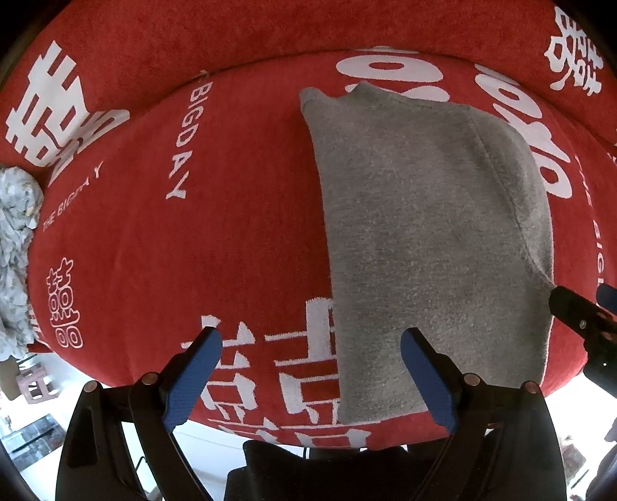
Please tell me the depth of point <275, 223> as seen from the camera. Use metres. The depth is 0.210 metres.
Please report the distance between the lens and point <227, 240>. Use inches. I'd say 8.5 inches.
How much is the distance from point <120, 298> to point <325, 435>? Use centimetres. Roughly 31.1 centimetres in a straight line.
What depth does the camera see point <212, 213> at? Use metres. Looks like 0.221 metres.
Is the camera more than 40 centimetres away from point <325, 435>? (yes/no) no
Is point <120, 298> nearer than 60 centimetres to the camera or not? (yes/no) yes
